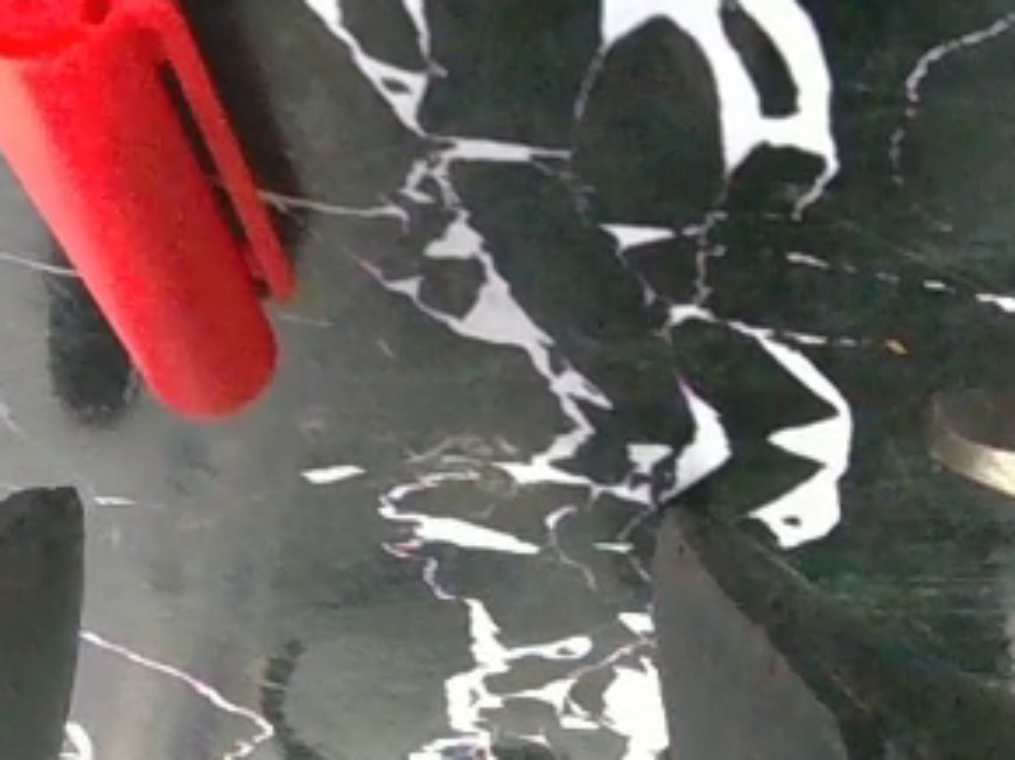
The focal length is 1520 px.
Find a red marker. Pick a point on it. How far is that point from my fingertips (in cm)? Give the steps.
Where the fingertips would meet: pixel (357, 527), depth ~ 14.9 cm
Red marker: pixel (54, 26), depth ~ 9.2 cm
Forward = object depth - fingertip depth = 9.2 - 14.9 = -5.7 cm
Right of the fingertips ~ -1.8 cm
Down from the fingertips ~ -3.7 cm
Straight-line distance = sqrt(forward**2 + right**2 + down**2) = sqrt((-5.7)**2 + (-1.8)**2 + (-3.7)**2) = 7.0 cm
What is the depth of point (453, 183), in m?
0.11
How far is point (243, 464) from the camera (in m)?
0.15
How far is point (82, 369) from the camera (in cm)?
13.8
